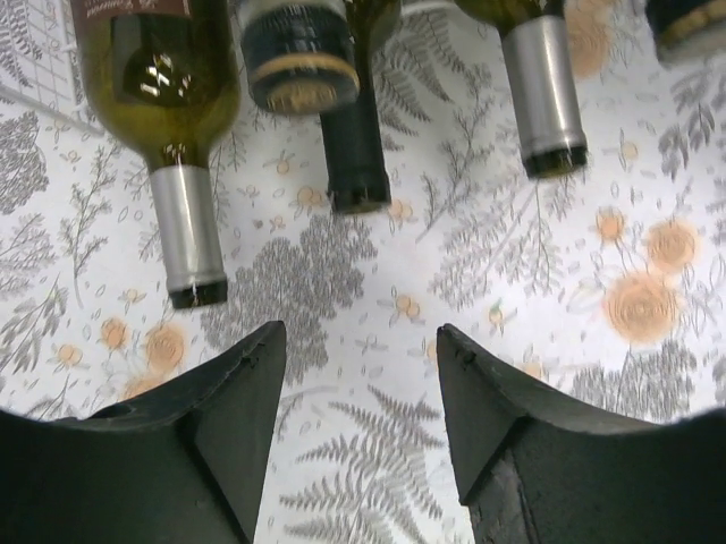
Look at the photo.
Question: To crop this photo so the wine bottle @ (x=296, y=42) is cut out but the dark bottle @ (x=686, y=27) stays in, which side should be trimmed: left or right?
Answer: Left

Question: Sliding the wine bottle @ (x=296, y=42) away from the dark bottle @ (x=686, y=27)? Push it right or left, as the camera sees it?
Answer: Left

